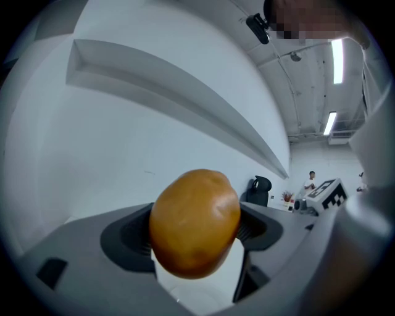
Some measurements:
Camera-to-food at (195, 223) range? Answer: 4.3 centimeters
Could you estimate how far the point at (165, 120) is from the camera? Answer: 41.1 centimeters
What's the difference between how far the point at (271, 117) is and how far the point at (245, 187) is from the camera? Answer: 20.7 centimeters
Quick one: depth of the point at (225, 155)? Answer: 64.8 centimeters
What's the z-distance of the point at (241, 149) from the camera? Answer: 77.2 centimeters
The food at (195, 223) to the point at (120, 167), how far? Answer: 40.3 centimeters
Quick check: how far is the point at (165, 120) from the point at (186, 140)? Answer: 14.2 centimeters
